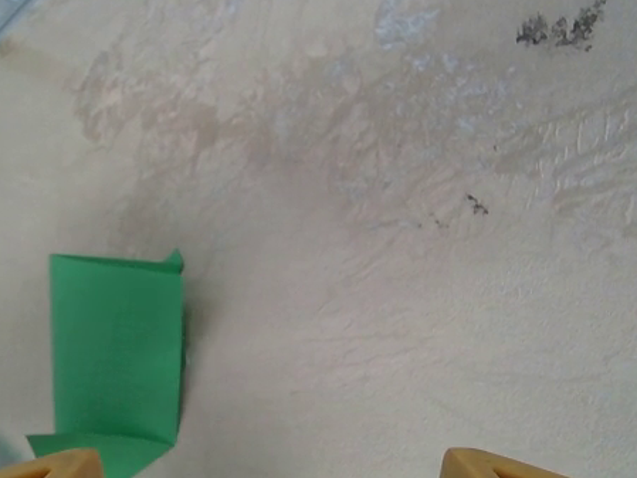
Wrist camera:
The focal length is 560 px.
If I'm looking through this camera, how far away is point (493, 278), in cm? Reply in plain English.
The camera sees point (493, 278) at a depth of 22.8 centimeters.
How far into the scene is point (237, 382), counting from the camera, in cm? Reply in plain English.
Looking through the camera, point (237, 382) is about 29.4 centimeters away.
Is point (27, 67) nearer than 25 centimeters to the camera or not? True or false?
False.
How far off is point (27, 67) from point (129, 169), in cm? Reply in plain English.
distance from point (129, 169) to point (27, 67) is roughly 21.8 centimeters
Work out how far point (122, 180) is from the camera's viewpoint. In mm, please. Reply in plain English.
Point (122, 180) sits 388 millimeters from the camera.
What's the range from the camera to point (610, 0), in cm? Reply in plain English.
Seen from the camera, point (610, 0) lies at a depth of 22.3 centimeters.
